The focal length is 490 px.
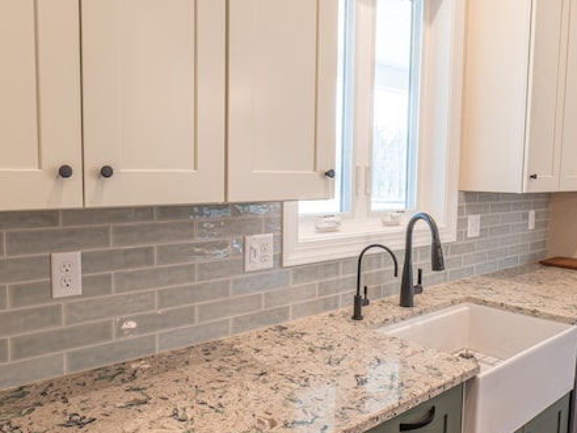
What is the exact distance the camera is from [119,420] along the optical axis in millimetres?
1049

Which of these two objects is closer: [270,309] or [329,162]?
[329,162]

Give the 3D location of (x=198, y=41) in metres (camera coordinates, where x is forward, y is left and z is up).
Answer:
(1.08, 0.20, 0.39)

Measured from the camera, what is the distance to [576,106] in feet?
8.86

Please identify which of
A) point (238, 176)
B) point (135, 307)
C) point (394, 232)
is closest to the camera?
point (238, 176)

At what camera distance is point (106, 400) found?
114 cm

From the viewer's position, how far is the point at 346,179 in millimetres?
2142

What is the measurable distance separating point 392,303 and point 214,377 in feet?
3.25

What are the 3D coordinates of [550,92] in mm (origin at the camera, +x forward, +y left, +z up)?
(2474, -1294, 614)

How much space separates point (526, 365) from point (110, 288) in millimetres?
1311

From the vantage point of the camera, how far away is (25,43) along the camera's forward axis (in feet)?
2.79

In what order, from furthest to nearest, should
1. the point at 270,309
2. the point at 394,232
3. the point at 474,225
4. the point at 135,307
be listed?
the point at 474,225, the point at 394,232, the point at 270,309, the point at 135,307

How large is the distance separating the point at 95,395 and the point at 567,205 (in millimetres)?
3115

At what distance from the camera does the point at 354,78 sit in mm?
2093

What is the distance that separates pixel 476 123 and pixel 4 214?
215 centimetres

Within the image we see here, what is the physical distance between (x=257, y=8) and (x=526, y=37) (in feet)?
5.44

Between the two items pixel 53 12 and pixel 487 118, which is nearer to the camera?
pixel 53 12

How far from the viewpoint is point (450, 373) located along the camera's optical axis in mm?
1347

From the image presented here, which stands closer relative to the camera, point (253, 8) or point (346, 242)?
point (253, 8)

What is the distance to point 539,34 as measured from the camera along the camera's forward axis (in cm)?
235

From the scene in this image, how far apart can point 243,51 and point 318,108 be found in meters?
0.28

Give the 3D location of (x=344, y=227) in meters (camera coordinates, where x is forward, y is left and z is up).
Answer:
(2.12, -0.24, -0.05)

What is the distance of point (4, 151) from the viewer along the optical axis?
0.84 metres
